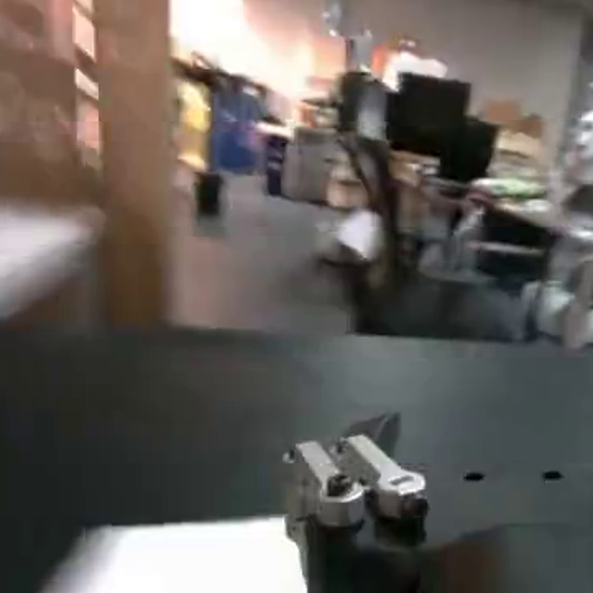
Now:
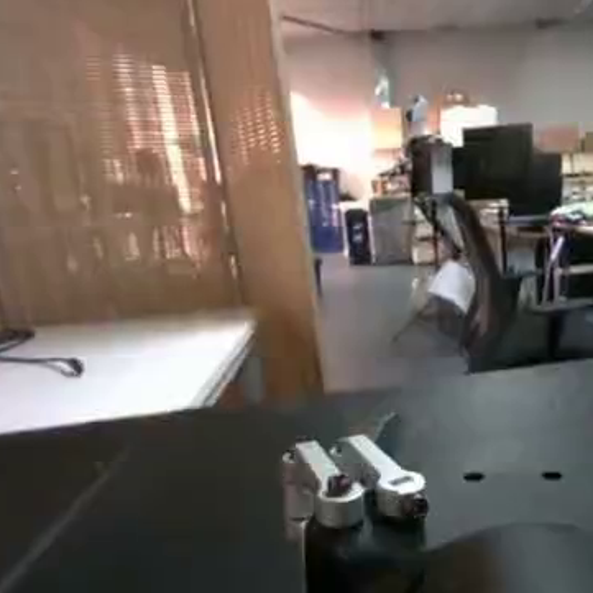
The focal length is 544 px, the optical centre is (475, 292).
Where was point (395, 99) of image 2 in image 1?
[342, 28]
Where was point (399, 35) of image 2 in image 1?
out of view
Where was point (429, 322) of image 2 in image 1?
[330, 270]
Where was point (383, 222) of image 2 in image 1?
[304, 155]
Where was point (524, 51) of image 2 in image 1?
[486, 15]
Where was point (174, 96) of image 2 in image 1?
out of view
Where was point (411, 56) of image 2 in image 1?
out of view
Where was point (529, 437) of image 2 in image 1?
[359, 422]
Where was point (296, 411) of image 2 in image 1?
[85, 341]
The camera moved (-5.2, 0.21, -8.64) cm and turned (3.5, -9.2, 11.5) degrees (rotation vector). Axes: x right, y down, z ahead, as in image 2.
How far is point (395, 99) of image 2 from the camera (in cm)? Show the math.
Same point in image 1: (342, 28)
Lens distortion: small
Without the rotation = (342, 28) rotated by (-3.5, 9.2, -11.5) degrees = (390, 97)
Disparity in x = 390 - 395 = -5 px, too small to triangulate
Depth by eye ≈ 604.9 cm
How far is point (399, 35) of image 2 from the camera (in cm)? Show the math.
Same point in image 1: out of view, so can't triangulate
Depth by eye ≈ 596.0 cm
